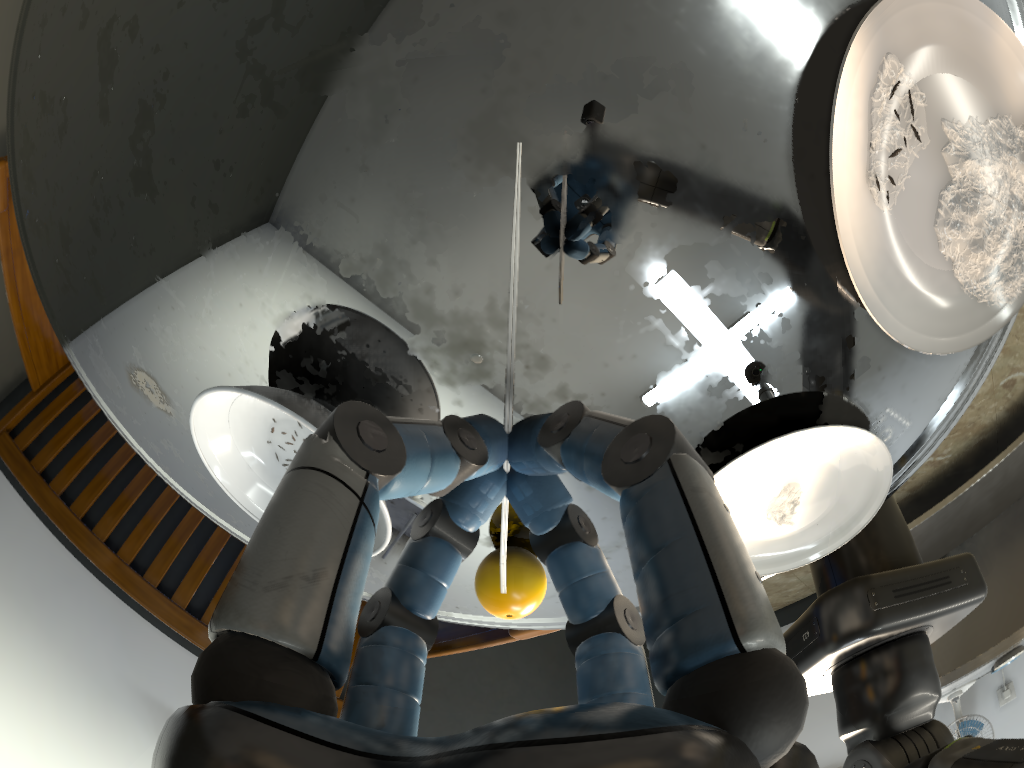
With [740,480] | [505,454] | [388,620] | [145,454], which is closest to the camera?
[388,620]

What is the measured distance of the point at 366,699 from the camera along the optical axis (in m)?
0.076

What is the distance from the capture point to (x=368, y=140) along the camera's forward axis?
0.200m

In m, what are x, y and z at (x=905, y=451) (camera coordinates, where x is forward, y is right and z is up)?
(0.248, 0.341, -0.058)

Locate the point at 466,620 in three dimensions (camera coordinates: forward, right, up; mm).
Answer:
(531, -65, -336)

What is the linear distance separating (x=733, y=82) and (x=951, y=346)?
0.733 feet

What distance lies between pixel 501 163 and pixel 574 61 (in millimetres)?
67

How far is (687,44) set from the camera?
144 mm

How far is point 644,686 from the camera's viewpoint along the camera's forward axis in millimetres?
84

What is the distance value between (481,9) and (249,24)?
0.153 m

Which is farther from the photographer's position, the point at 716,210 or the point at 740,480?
the point at 740,480

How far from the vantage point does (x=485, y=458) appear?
10.8 centimetres

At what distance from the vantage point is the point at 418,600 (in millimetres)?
106

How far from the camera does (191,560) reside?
1.036 metres

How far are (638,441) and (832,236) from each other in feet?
0.691

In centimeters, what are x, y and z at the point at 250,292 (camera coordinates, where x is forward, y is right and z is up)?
(27.4, -20.0, 7.0)

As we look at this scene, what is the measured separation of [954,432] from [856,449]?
64.37 inches

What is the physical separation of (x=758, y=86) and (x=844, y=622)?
1.635 ft

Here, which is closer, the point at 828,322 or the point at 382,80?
the point at 382,80

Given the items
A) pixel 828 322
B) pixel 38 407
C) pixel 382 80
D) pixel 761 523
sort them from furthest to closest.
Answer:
pixel 38 407
pixel 761 523
pixel 828 322
pixel 382 80

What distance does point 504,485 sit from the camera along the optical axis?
131 millimetres

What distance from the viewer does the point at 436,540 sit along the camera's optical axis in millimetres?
118

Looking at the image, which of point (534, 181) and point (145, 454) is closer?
point (534, 181)
